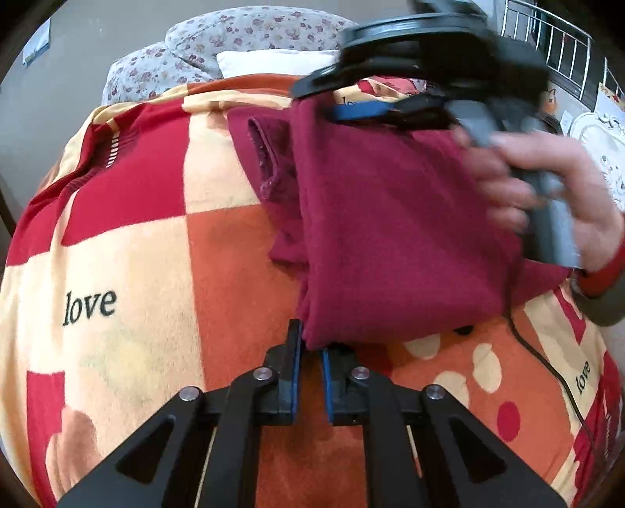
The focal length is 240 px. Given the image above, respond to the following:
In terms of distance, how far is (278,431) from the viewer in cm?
8.9

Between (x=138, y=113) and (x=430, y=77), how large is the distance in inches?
13.79

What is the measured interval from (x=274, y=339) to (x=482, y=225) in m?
0.179

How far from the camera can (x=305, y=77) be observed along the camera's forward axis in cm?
13.0

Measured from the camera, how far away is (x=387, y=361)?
0.122 metres

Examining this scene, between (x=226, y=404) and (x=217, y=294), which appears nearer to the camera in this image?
(x=226, y=404)

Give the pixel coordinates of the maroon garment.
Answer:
(390,234)

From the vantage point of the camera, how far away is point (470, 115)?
102 millimetres

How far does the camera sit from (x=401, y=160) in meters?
0.153

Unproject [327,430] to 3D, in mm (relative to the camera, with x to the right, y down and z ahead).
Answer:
(8, 80, 93)

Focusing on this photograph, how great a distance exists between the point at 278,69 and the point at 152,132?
0.518 metres

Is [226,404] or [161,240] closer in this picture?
[226,404]

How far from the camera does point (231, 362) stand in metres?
0.102

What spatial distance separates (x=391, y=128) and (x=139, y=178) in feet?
0.687

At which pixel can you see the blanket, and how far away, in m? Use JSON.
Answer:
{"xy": [136, 253], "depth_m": 0.121}

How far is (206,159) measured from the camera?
164 millimetres

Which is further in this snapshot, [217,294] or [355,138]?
[355,138]

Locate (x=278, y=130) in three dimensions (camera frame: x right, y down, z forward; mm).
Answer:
(-19, -78, 126)

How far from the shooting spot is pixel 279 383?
76 mm
